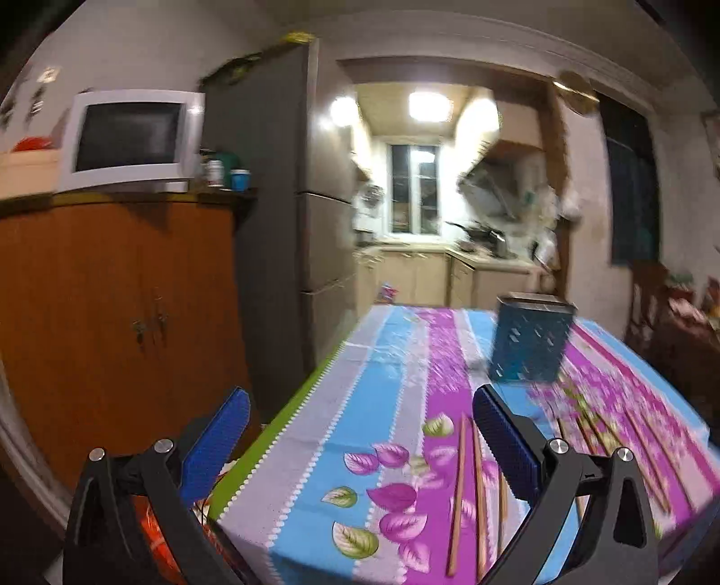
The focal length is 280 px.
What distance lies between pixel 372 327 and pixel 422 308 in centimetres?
20.4

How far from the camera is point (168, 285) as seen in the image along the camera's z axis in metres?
0.625

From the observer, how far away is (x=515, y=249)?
2.242m

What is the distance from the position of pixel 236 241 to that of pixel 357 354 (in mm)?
765

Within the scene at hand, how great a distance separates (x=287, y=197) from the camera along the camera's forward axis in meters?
0.905

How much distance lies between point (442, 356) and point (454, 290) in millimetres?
2190

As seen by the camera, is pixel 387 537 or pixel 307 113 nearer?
pixel 387 537

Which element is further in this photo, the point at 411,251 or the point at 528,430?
the point at 411,251

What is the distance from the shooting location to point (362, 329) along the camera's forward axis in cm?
65.0

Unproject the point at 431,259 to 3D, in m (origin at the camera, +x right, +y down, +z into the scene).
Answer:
(0.851, -0.553, 3.169)

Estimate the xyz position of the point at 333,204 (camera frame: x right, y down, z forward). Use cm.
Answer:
(-11.0, -43.2, 111.0)

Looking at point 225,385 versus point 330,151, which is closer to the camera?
point 225,385

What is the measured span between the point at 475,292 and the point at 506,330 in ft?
4.899

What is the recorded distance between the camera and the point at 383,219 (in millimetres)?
3655

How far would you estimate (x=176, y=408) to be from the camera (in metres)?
0.651

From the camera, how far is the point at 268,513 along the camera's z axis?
0.202 m

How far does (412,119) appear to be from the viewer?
284.2 cm

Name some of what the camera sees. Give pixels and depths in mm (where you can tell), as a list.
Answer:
- white microwave (128,140)
- orange wooden cabinet (113,315)
- tall grey fridge (270,225): 951 mm
